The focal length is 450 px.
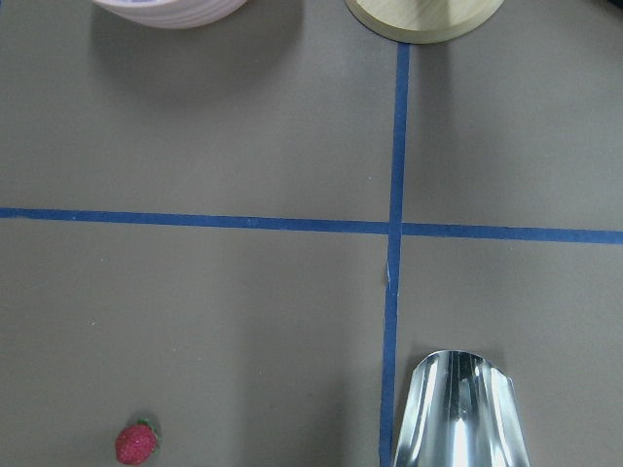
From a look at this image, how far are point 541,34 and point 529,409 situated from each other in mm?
295

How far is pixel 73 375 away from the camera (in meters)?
0.395

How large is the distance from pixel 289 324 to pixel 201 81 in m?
0.228

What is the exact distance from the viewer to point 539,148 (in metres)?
0.354

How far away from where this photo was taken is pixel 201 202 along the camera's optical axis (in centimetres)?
39.2

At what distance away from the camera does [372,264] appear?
1.199 feet

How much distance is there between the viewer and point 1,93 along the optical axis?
1.418 feet

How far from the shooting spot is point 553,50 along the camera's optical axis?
14.15 inches

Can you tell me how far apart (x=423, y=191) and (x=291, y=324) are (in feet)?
0.503

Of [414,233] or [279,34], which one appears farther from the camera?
[279,34]

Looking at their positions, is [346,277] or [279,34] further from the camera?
[279,34]

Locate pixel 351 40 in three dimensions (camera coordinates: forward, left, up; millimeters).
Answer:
(385, -33, 164)

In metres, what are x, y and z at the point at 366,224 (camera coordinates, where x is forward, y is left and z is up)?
(0.369, -0.044, 0.006)

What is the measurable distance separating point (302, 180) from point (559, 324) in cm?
23.0

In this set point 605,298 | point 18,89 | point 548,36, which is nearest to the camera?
point 605,298

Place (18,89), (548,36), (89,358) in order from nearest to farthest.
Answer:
(548,36) < (89,358) < (18,89)

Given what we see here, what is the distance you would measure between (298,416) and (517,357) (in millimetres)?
177

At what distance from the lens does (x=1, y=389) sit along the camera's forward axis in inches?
15.90

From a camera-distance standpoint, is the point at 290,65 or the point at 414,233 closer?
the point at 414,233

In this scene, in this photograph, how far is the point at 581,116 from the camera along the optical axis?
35.2 centimetres

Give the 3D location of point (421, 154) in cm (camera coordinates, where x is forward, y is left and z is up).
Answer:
(36.8, -8.9, 6.4)

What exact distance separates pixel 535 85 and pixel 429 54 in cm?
8.8

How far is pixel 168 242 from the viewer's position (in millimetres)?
393
